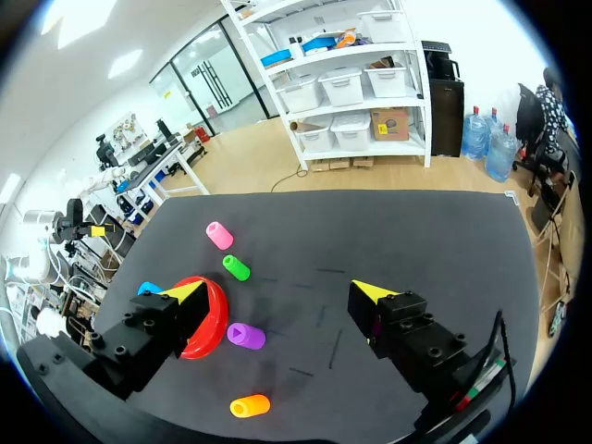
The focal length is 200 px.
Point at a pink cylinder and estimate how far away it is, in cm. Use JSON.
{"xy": [216, 231], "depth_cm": 38.3}
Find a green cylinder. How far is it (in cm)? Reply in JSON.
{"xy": [239, 270], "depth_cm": 31.8}
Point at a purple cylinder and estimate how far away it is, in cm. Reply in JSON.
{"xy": [243, 335], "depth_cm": 21.3}
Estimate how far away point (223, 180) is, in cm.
228.5
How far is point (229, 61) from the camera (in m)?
2.487
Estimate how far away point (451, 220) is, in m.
0.244
